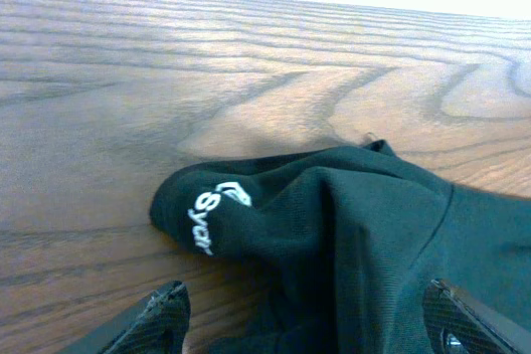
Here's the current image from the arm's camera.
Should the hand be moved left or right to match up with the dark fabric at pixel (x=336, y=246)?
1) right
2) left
1)
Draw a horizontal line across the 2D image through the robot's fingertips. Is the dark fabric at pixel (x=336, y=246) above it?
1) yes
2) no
1)
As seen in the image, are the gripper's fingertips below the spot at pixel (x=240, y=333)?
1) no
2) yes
1)
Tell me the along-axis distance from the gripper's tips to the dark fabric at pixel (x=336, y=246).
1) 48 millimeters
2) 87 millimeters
1)
